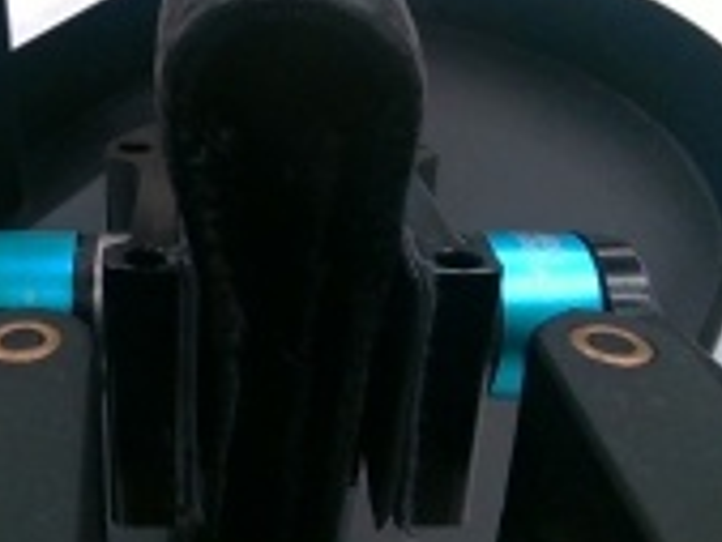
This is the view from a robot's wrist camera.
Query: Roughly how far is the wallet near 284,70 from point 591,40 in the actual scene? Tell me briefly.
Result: About 21.9 cm apart.
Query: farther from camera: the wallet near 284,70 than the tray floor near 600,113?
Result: Nope
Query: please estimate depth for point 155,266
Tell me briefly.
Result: 7.8 cm.
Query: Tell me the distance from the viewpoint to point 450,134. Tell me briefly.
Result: Approximately 25.0 cm.
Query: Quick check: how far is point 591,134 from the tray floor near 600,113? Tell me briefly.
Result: Just about 0.8 cm.
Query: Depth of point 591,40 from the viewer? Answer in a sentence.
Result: Its depth is about 26.3 cm.
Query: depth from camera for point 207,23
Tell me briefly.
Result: Looks like 5.9 cm.
